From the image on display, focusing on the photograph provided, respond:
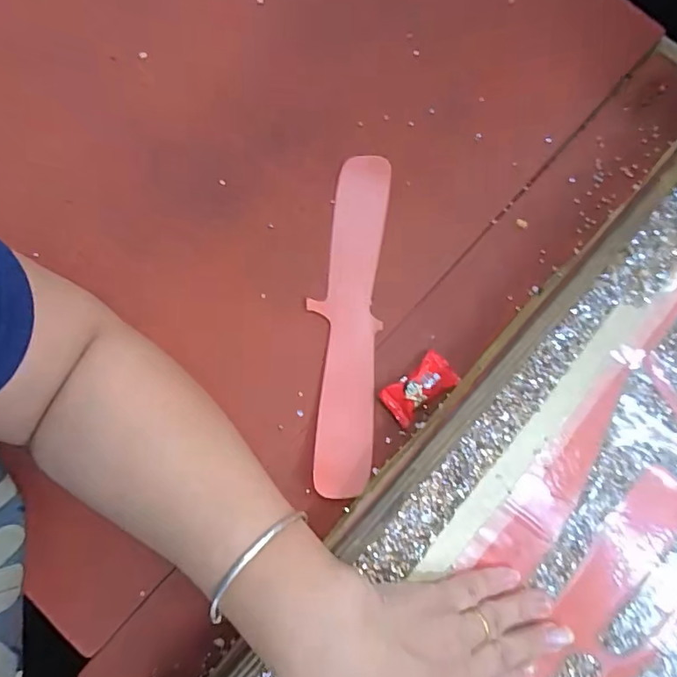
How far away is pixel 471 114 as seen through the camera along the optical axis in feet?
1.220

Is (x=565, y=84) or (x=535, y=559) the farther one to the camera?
(x=565, y=84)

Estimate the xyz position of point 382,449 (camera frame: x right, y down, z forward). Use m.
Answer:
(0.028, 0.072, 0.331)

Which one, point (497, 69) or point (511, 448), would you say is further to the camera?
point (497, 69)

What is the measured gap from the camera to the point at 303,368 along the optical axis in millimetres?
339

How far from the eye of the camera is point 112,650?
1.027ft

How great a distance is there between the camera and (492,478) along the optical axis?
1.009 feet

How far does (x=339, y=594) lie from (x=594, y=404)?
0.197 meters

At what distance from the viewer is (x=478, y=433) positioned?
308 mm

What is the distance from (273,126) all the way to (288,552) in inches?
10.71

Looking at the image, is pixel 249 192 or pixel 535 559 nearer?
pixel 535 559

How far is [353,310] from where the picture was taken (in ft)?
1.133

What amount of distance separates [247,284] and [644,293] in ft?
0.862

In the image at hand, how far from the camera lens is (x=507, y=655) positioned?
0.289 meters

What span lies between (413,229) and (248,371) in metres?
0.151

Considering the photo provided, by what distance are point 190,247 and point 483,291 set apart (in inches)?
8.21

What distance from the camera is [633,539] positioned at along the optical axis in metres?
0.312

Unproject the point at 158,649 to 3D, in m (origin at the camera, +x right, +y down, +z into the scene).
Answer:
(-0.108, 0.186, 0.313)

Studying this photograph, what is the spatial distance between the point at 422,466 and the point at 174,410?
0.461 feet

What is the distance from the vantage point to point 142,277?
0.360m

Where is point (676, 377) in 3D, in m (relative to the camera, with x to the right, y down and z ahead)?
(0.219, 0.025, 0.325)
